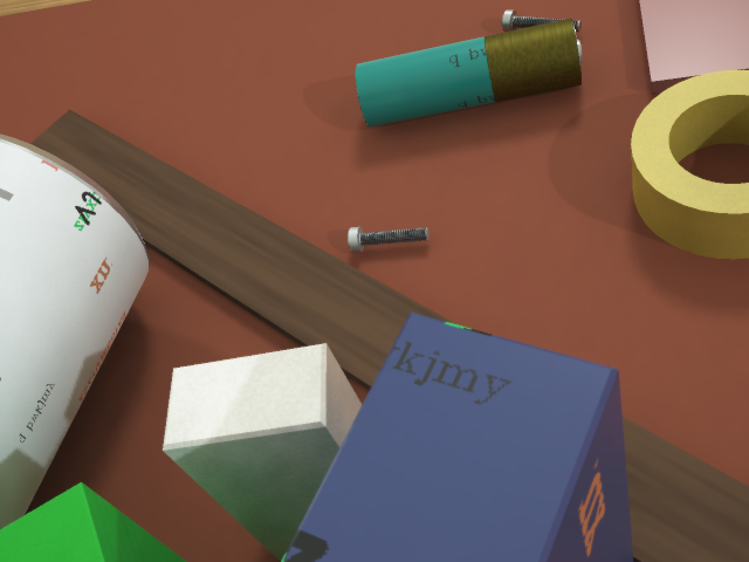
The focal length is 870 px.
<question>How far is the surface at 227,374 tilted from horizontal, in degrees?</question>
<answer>0°</answer>
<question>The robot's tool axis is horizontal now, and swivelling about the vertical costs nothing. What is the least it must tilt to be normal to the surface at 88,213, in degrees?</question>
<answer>22°</answer>
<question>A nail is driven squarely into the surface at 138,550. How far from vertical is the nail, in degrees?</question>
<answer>90°</answer>
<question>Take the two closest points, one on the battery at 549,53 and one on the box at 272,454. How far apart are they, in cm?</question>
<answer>12 centimetres</answer>
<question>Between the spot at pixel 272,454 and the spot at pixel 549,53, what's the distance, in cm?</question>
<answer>16 centimetres</answer>
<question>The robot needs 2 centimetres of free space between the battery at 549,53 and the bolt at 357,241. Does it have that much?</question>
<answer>yes</answer>
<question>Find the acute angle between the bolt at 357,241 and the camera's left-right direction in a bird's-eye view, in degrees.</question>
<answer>6°</answer>
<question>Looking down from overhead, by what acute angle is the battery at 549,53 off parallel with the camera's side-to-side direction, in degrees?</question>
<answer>0°</answer>
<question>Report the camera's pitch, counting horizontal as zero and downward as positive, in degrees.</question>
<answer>51°</answer>
